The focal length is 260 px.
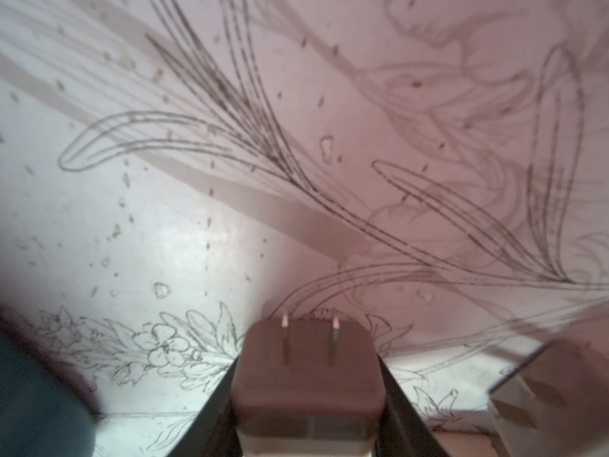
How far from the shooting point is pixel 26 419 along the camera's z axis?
0.090 meters

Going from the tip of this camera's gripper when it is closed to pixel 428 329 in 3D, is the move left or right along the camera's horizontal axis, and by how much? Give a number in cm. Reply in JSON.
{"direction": "right", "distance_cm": 4.1}

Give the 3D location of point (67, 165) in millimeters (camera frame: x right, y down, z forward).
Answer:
(-63, -16, 69)

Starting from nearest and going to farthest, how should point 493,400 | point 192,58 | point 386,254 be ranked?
1. point 192,58
2. point 386,254
3. point 493,400

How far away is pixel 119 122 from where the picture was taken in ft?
0.207

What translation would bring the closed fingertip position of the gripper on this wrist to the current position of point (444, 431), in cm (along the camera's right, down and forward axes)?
(6.1, 3.5, 1.9)

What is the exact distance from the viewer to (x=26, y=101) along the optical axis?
62mm

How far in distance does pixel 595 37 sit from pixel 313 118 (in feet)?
0.196

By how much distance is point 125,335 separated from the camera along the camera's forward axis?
97 mm

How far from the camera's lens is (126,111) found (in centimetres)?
6.2

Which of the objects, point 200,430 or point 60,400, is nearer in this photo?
point 200,430

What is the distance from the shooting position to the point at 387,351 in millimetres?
95

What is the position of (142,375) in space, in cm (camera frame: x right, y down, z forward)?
(-6.7, 5.7, 10.8)

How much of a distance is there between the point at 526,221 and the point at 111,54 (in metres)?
0.110

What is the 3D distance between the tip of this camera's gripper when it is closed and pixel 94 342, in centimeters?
8.3

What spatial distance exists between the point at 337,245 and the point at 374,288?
19 millimetres

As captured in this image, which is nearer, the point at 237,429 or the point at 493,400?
the point at 237,429

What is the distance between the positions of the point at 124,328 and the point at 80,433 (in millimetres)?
53

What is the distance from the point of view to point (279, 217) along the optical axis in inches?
2.85

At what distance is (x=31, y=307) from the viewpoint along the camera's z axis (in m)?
0.093

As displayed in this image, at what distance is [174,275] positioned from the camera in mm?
84

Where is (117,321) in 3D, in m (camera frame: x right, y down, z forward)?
(-0.068, 0.031, 0.094)

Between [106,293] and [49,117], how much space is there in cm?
5.3

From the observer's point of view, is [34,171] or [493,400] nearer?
[34,171]

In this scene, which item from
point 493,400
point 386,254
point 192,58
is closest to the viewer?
point 192,58

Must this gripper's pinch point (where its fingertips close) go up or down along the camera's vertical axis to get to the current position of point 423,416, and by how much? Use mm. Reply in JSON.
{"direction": "down", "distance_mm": 26}
